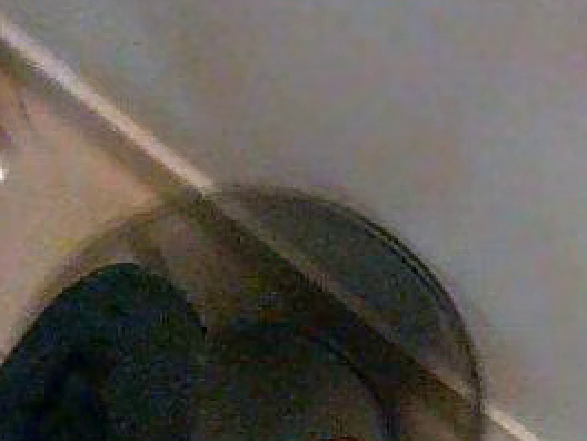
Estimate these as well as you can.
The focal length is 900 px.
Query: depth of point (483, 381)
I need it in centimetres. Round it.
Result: 55
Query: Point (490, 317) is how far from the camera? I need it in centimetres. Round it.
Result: 48
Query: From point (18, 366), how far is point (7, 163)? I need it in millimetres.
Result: 752
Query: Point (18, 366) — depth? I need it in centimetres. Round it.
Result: 8
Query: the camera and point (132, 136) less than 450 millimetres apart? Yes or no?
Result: no
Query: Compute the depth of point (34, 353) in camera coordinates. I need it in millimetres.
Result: 82
